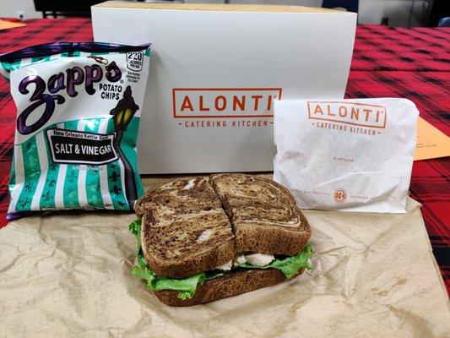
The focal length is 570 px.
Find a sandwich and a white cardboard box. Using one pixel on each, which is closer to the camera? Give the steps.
Sandwich: at (219, 237), depth ~ 45.9 cm
White cardboard box: at (226, 75), depth ~ 54.1 cm
Depths: 45.9 < 54.1
Closer to the camera: sandwich
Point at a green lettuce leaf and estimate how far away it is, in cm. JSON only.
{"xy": [201, 278], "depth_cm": 44.8}
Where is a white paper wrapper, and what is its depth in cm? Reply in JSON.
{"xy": [346, 153], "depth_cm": 53.6}
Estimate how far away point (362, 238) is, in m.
0.505
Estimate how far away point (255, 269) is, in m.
0.463
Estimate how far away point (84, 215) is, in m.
0.524
